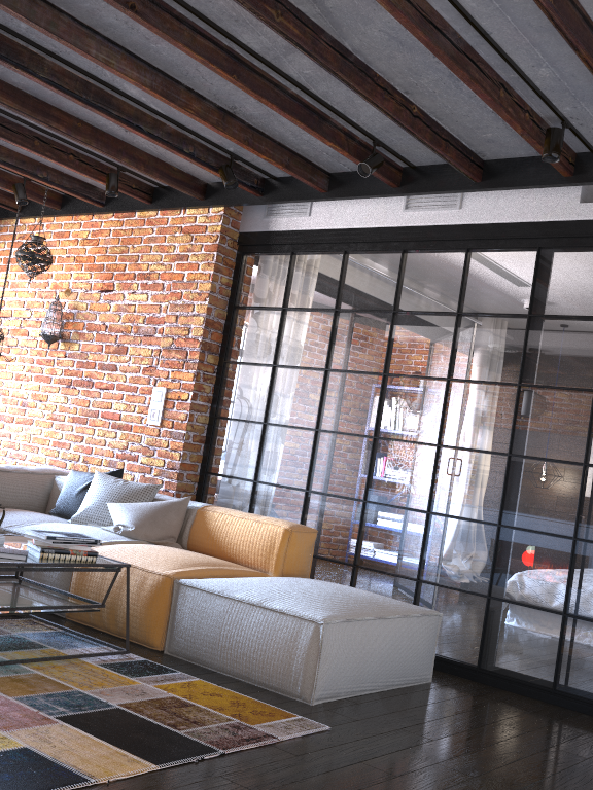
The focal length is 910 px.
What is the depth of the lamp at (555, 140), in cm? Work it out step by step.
Edges: (561, 121), (553, 164)
Real size ≈ 19.9 cm
Apparent size = sqrt((561 - 553)^2 + (164 - 121)^2) = 44 px
Depth = focal length * real size / apparent size = 910 * 19.9 / 44 = 411.6 cm
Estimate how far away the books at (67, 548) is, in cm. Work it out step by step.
Edges: (27, 547), (98, 553)
Real size ≈ 31.0 cm
Apparent size = sqrt((98 - 27)^2 + (553 - 547)^2) = 71 px
Depth = focal length * real size / apparent size = 910 * 31.0 / 71 = 397.3 cm
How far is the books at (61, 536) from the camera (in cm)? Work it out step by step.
Edges: (23, 534), (99, 540)
Real size ≈ 33.2 cm
Apparent size = sqrt((99 - 23)^2 + (540 - 534)^2) = 76 px
Depth = focal length * real size / apparent size = 910 * 33.2 / 76 = 397.5 cm
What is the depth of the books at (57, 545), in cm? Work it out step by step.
Edges: (30, 543), (92, 548)
Real size ≈ 27.3 cm
Apparent size = sqrt((92 - 30)^2 + (548 - 543)^2) = 62 px
Depth = focal length * real size / apparent size = 910 * 27.3 / 62 = 400.7 cm
